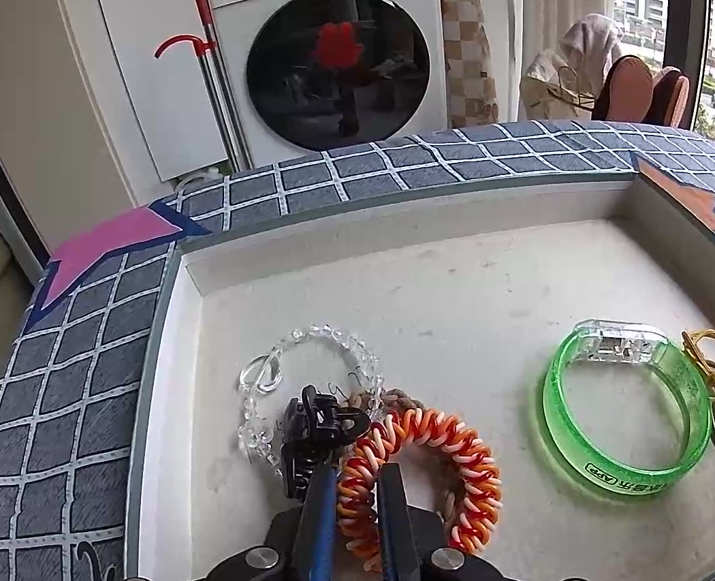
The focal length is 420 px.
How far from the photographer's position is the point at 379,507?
89 mm

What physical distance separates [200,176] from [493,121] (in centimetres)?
93.9

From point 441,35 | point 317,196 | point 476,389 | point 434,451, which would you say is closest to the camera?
point 434,451

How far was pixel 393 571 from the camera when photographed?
6.6cm

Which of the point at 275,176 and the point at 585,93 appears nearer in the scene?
the point at 275,176

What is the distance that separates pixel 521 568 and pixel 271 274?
0.615ft

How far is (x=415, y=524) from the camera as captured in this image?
0.082 meters

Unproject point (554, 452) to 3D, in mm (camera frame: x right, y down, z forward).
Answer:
(73, 56, 133)

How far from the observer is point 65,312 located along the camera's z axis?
25.7cm

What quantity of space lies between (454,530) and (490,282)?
13.1 cm

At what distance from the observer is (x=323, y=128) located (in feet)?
3.723

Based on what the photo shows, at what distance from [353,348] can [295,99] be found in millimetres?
1052

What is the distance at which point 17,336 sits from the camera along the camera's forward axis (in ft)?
0.794

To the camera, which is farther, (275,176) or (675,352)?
(275,176)

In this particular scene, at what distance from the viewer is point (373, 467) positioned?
0.376 feet

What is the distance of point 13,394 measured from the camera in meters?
0.200

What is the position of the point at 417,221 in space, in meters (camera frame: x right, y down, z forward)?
(0.032, -0.039, 0.229)

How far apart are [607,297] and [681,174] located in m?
0.246

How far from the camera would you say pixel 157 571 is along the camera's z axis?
0.099 metres

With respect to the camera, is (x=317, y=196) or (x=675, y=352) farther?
(x=317, y=196)

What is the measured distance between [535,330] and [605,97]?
0.801 m

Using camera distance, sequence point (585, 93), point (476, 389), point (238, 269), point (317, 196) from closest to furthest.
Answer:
1. point (476, 389)
2. point (238, 269)
3. point (317, 196)
4. point (585, 93)

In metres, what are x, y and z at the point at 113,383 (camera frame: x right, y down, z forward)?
(-0.131, 0.044, 0.194)
